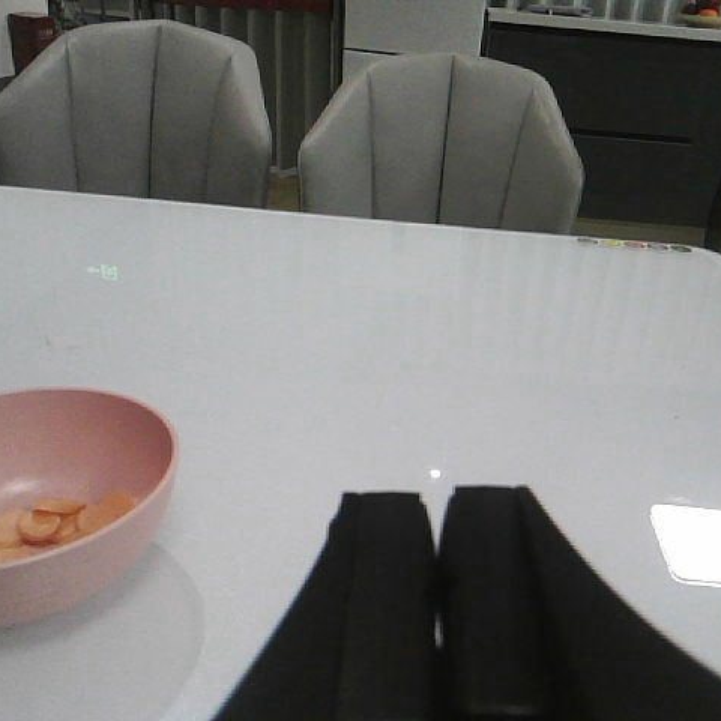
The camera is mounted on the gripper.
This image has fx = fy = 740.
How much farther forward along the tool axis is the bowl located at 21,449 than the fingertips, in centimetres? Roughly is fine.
That'd be 23 centimetres.
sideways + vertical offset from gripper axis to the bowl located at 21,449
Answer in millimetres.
The in-plane displacement from the gripper axis to the bowl located at 21,449 amounts to 205 millimetres to the left and 112 millimetres down.
